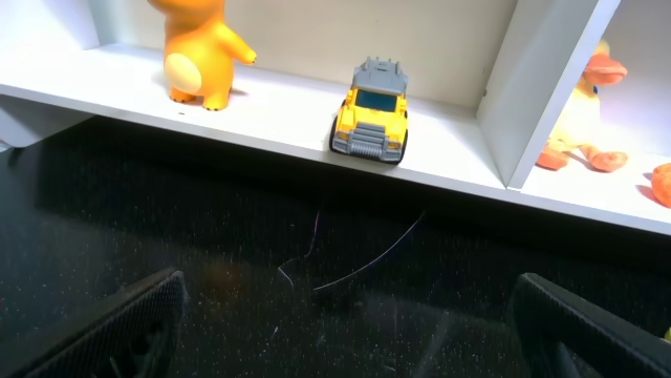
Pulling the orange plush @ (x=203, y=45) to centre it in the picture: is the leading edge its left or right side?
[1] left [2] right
[2] right

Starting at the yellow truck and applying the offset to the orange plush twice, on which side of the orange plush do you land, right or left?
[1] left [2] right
[1] left

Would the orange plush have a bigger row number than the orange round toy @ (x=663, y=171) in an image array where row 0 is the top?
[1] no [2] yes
[1] no

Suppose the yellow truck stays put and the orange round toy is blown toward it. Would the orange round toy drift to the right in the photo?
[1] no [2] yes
[1] no

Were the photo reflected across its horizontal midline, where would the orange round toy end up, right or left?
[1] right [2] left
[1] right

